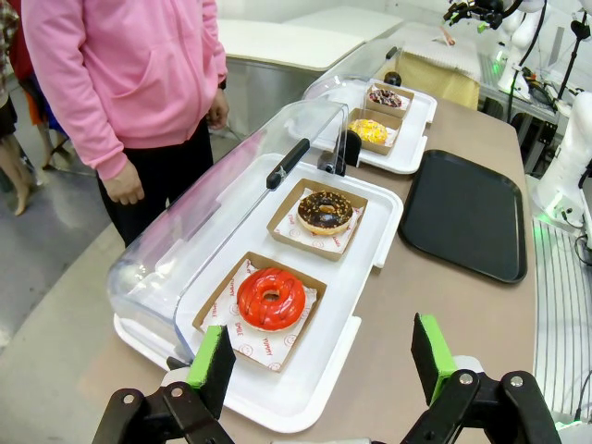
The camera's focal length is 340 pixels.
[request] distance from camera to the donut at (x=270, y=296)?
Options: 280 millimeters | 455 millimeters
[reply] 455 millimeters
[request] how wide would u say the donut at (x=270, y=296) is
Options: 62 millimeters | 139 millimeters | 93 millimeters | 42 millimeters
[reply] 93 millimeters
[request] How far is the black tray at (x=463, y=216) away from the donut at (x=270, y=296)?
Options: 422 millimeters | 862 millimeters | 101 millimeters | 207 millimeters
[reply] 422 millimeters
